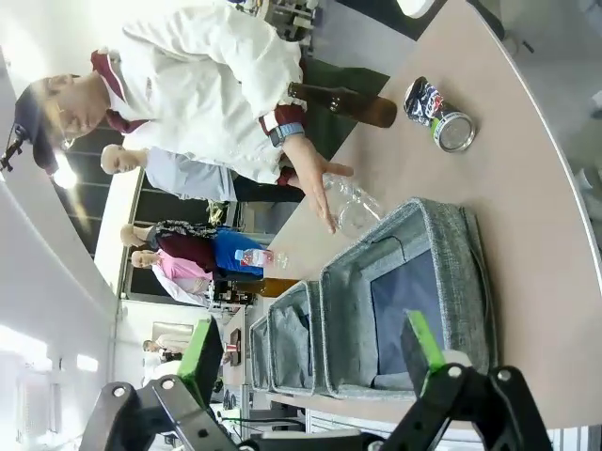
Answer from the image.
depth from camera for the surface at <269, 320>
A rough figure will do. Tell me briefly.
The surface at <269, 320> lies at roughly 33 in from the camera.
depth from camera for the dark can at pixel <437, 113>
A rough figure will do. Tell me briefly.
The dark can at pixel <437, 113> lies at roughly 16 in from the camera.
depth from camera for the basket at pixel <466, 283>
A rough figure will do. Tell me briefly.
The basket at pixel <466, 283> lies at roughly 12 in from the camera.
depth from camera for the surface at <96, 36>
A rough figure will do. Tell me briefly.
The surface at <96, 36> lies at roughly 123 in from the camera.
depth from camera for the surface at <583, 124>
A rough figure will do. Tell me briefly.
The surface at <583, 124> lies at roughly 35 in from the camera.
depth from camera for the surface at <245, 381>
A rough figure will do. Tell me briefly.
The surface at <245, 381> lies at roughly 86 in from the camera.
